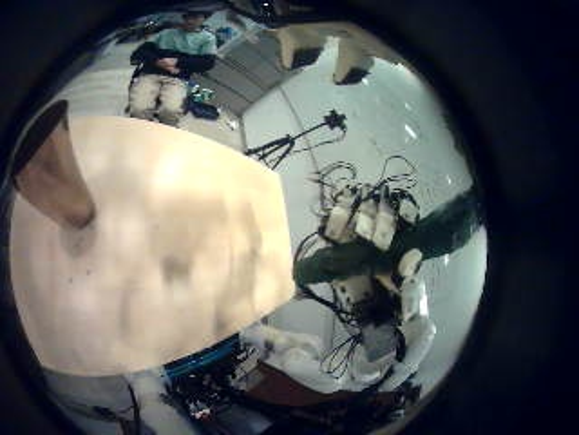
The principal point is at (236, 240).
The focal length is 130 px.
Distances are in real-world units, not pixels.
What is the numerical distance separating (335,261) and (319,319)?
1.333 m

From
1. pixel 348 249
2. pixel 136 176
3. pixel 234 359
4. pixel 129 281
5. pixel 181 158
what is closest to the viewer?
pixel 348 249

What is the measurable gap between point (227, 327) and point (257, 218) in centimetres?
46.3

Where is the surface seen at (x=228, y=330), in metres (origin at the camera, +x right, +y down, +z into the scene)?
(-0.036, 0.320, 0.428)

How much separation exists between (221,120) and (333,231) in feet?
7.155

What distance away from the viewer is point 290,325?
1.264 metres

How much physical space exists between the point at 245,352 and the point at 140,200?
2.461 ft

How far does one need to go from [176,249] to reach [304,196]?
3.801 feet

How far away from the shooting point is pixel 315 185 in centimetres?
103.2

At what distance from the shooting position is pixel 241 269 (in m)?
0.505

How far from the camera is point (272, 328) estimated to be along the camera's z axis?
488mm

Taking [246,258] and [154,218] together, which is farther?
[246,258]

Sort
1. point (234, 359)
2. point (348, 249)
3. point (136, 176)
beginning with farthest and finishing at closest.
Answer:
1. point (234, 359)
2. point (136, 176)
3. point (348, 249)

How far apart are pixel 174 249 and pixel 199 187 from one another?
220mm

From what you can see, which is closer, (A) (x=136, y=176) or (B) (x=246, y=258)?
(A) (x=136, y=176)

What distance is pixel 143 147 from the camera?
0.301 m

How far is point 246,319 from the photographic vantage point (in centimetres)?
49.1

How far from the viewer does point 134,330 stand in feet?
0.797

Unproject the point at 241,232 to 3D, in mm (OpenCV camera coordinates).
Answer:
(10, -33, 528)

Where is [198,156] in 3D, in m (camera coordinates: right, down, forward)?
(-0.148, -0.307, 0.430)

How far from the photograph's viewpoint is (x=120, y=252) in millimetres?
255

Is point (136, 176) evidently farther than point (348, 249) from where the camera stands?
Yes

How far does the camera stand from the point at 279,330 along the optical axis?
46.7 cm
